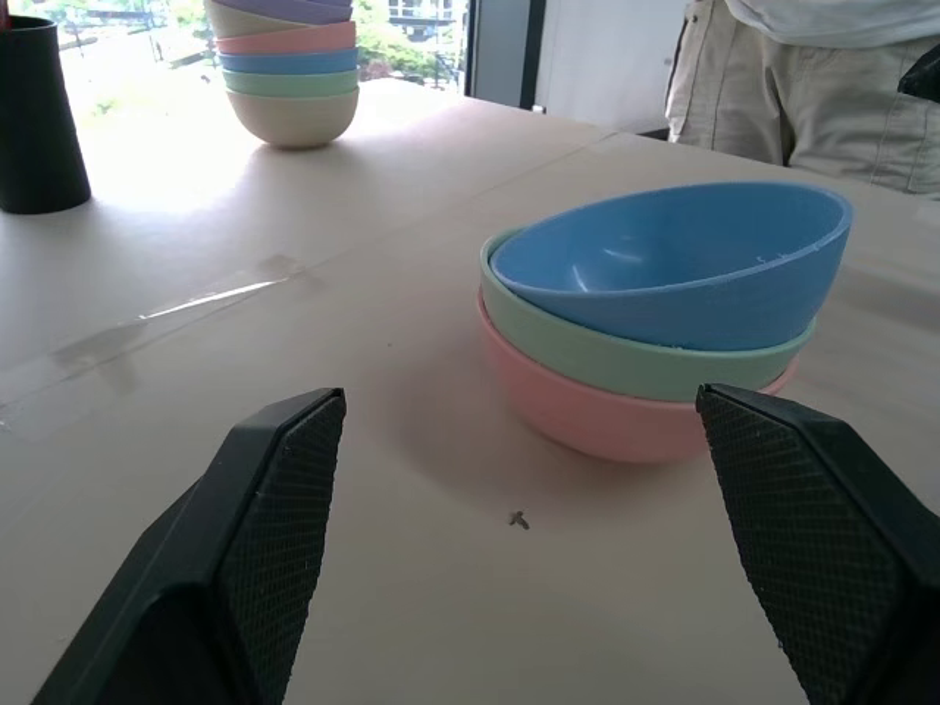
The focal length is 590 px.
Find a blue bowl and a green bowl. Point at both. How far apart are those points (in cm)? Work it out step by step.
Blue bowl: at (710, 287), depth: about 18.1 cm
Green bowl: at (253, 84), depth: about 51.2 cm
Offset across the image: about 34.2 cm
Depth offset = 51.2 - 18.1 = 33.1 cm
Distance = sqrt(offset across the image^2 + depth offset^2) = sqrt(34.2^2 + 33.1^2) = 47.6 cm
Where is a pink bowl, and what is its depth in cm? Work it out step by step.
Location: (328, 37)
Edges: (220, 52), (356, 34)
Apparent span = sqrt((356 - 220)^2 + (52 - 34)^2) = 137 px
Actual span: about 11.6 cm
Distance = focal length * actual span / apparent span = 590 * 11.6 / 137 = 50.0 cm
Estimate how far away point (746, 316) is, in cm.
18.9
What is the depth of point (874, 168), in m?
0.807
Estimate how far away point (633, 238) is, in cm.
29.0
